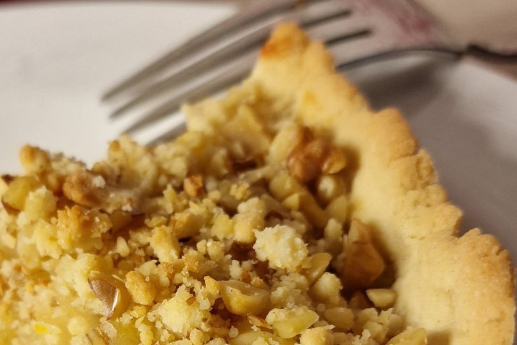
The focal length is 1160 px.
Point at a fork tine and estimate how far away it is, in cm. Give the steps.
Location: (225, 82)
Edges: (123, 131), (370, 29)
Span in the image = sqrt((370 - 123)^2 + (131 - 29)^2) = 267 px
Physical span ≈ 5.5 cm
Distance from the camera = focal length * physical span / span in the image = 1160 * 5.5 / 267 = 23.9 cm
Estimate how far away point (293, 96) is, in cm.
21.3
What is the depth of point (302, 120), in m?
0.208
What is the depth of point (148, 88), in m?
0.240
